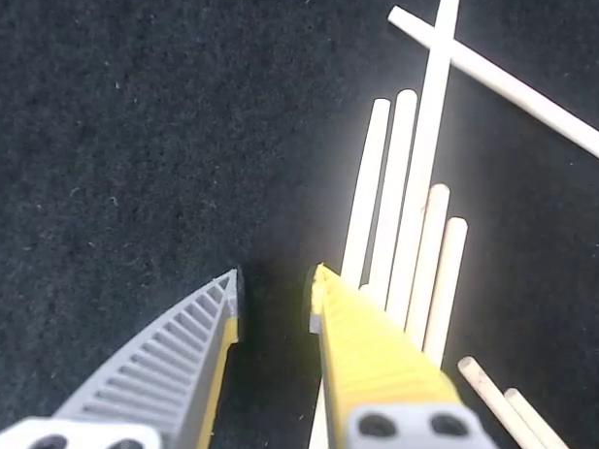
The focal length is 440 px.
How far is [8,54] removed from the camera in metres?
0.12

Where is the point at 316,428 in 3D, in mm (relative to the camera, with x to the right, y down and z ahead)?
(5, 58, 127)

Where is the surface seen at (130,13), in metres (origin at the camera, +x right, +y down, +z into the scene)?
(-0.046, -0.057, 0.119)

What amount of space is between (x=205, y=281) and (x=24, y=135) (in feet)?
0.20

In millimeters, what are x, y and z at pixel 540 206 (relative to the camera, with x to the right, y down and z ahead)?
(71, -5, 133)

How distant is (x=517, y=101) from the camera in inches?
5.04

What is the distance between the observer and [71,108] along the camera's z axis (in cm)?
11.8

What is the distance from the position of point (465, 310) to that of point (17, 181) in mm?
130

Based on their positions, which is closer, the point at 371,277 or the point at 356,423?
the point at 356,423

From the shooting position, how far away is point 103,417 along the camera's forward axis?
2.98 inches

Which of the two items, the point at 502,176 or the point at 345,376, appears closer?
the point at 345,376

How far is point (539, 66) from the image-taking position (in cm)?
13.1

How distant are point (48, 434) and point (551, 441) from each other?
0.14 meters

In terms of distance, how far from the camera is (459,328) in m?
0.13

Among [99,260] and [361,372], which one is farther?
[99,260]

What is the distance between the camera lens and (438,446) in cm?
7.0

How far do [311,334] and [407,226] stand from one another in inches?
1.63

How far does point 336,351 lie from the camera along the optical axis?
9.2 cm

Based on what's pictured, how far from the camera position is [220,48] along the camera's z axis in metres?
0.12

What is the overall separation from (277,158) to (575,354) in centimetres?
10.7

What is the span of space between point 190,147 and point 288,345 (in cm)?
6.2
